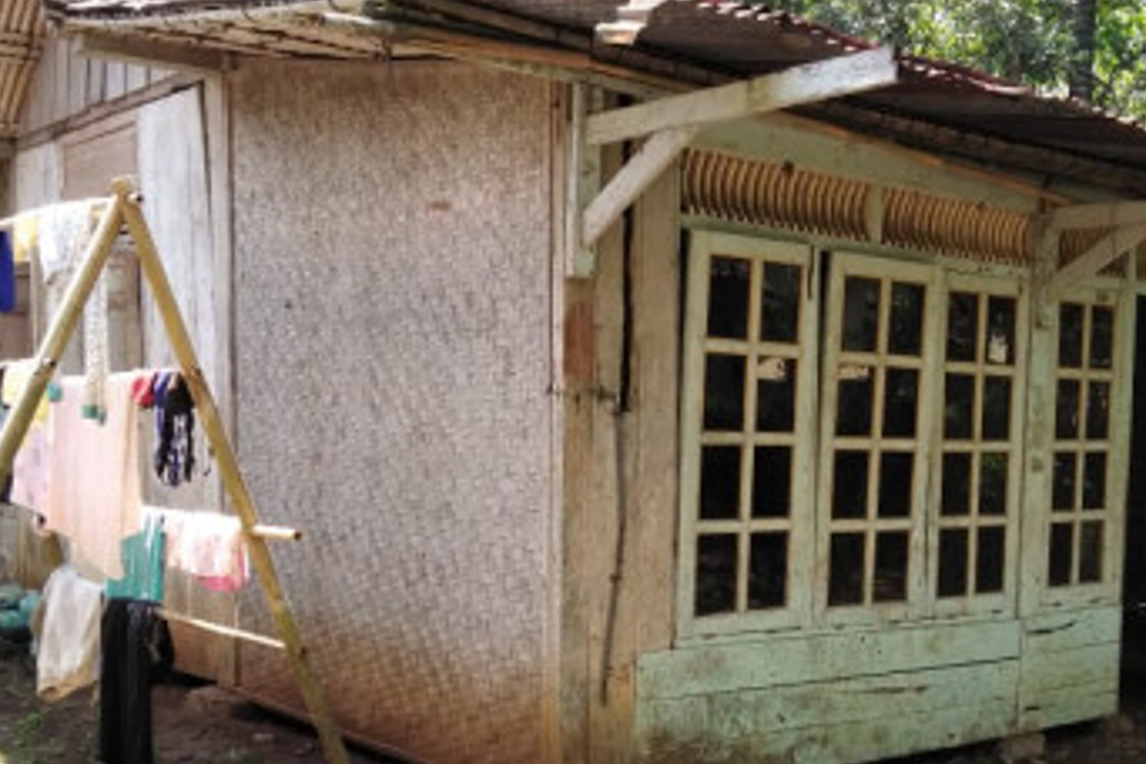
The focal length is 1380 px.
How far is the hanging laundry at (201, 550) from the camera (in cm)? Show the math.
Opposite edges: (164, 553), (248, 553)
True size: about 27.0 cm
Size in pixels = 248 - 164 = 84 px
Depth = focal length * true size / size in pixels = 1380 * 27.0 / 84 = 443.6 cm
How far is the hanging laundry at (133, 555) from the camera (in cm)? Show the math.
Opposite edges: (145, 506), (135, 602)
True size: about 31.7 cm
Size in pixels = sqrt((145 - 135)^2 + (602 - 506)^2) = 97 px
Depth = focal length * true size / size in pixels = 1380 * 31.7 / 97 = 451.0 cm
